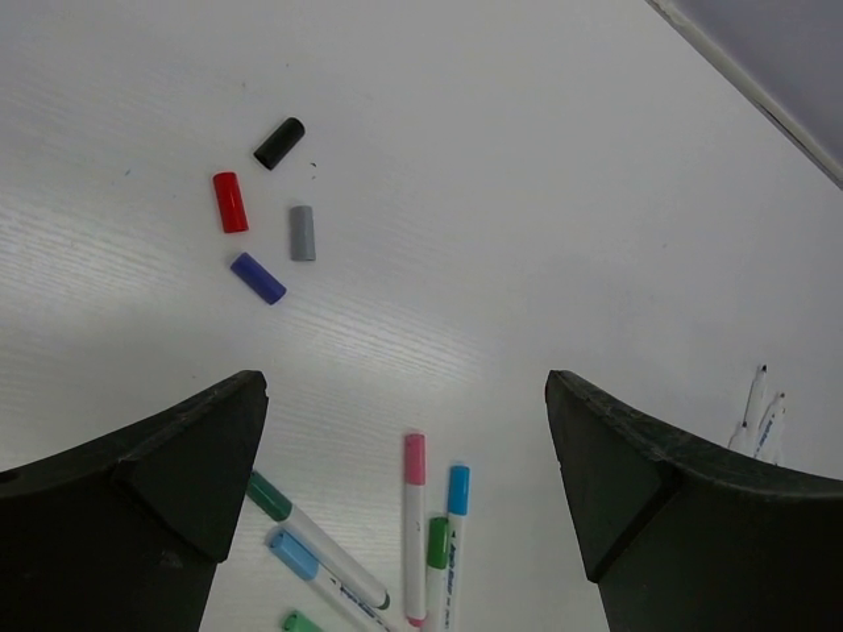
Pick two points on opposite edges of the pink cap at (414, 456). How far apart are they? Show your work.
Physical size ~ 3.2 cm
Endpoints: (414, 433), (414, 483)
Size in the image = 483 - 433 = 50 px
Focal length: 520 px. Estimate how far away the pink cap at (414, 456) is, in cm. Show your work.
Distance from the camera = focal length * physical size / size in the image = 520 * 3.2 / 50 = 33.3 cm
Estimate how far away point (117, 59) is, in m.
0.25
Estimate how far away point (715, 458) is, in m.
0.08
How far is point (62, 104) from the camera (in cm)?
23.5
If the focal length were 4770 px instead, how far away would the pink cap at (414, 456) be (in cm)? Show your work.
Distance from the camera = focal length * physical size / size in the image = 4770 * 3.2 / 50 = 305.3 cm
